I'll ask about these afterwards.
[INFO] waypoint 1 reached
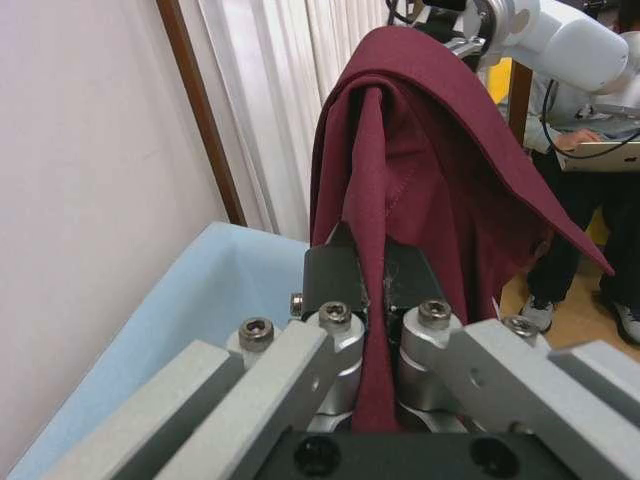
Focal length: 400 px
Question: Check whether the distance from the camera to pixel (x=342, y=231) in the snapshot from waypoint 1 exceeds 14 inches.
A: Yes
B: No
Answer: B

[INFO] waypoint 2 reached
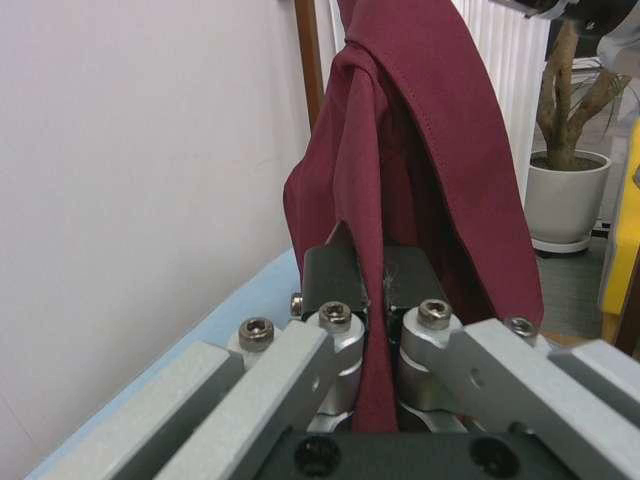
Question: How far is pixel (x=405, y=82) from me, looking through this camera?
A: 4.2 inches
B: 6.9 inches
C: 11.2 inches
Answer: B

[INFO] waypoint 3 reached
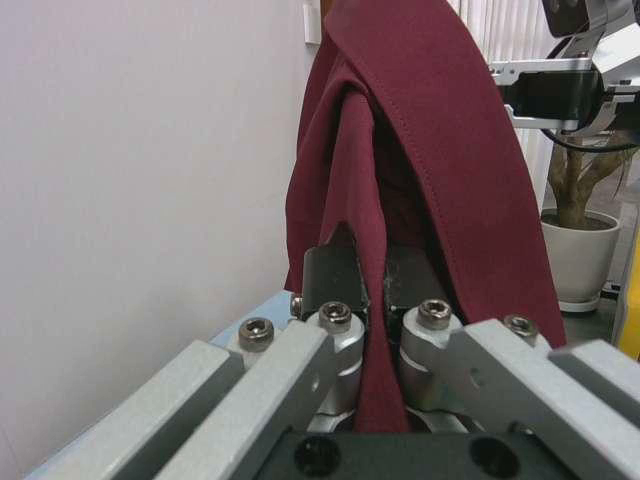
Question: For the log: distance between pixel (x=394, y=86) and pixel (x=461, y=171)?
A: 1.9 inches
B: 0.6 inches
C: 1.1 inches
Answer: A

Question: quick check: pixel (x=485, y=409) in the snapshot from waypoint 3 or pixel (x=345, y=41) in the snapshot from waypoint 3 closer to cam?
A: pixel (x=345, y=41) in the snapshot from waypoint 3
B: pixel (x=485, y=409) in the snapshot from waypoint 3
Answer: B

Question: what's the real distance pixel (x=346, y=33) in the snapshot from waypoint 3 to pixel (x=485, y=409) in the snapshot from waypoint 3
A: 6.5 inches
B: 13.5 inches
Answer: A

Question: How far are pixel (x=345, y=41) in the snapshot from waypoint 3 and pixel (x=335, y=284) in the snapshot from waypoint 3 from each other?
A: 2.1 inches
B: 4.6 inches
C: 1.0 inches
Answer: B

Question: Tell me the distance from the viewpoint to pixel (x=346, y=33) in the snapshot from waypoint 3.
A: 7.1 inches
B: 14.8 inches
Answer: A

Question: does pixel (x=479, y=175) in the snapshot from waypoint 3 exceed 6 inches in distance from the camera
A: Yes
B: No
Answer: A

